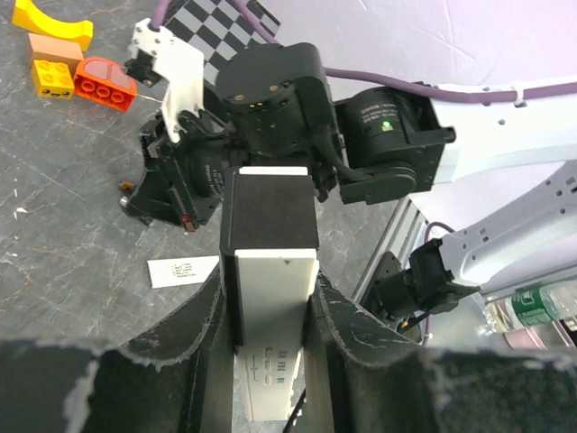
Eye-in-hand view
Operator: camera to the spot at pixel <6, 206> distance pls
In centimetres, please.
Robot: 32.5 centimetres from the camera.
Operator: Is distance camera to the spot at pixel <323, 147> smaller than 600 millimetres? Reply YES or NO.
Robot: YES
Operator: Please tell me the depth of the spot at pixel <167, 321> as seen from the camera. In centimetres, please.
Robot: Depth: 8.7 centimetres.
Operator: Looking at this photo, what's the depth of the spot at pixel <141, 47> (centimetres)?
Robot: 26.0 centimetres, roughly.
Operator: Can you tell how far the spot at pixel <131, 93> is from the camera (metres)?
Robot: Maybe 0.432 metres.
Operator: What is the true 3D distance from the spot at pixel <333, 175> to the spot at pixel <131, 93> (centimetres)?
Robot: Roughly 26.5 centimetres in a straight line.
